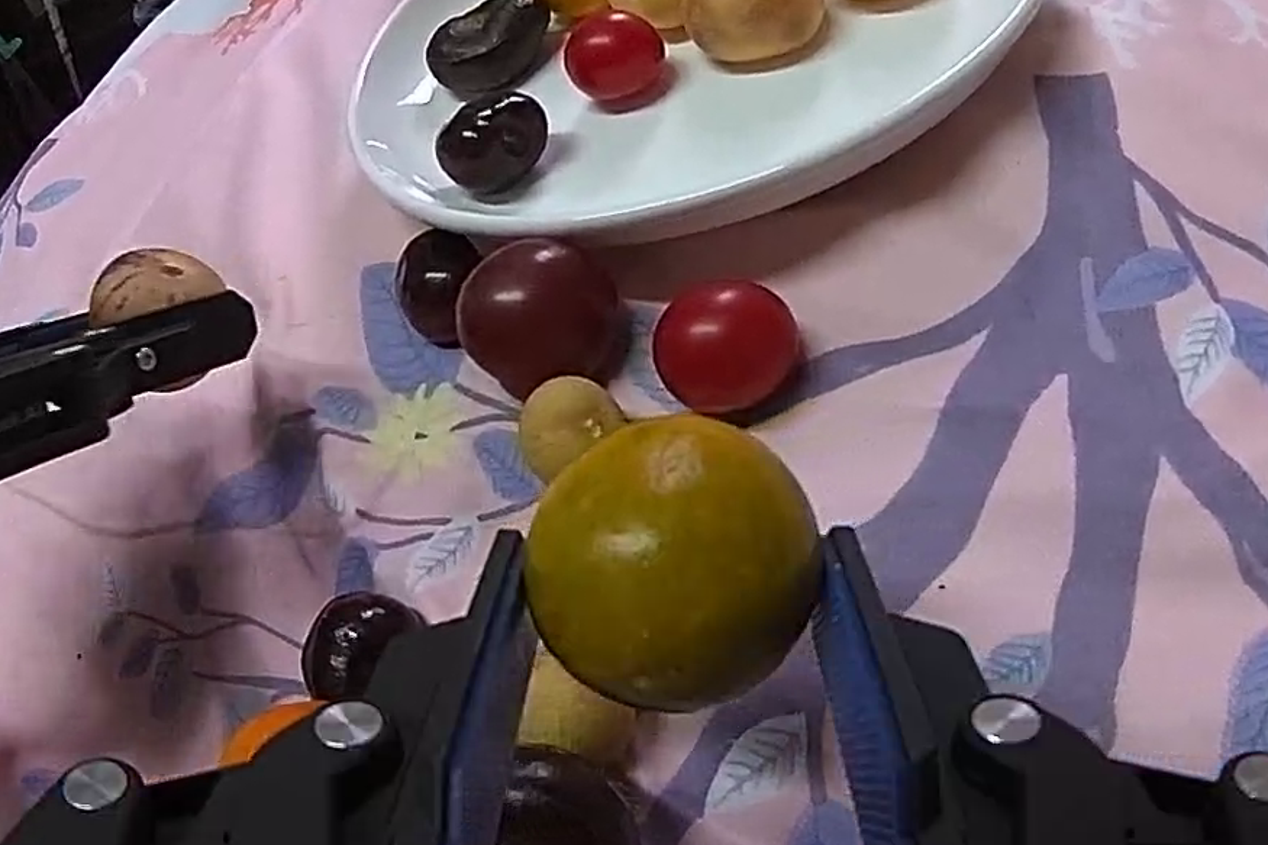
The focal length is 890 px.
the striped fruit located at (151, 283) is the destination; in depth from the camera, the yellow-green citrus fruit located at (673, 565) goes farther
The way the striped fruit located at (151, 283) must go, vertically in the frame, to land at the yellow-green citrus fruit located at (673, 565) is down.
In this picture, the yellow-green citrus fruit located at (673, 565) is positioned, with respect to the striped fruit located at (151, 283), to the right.
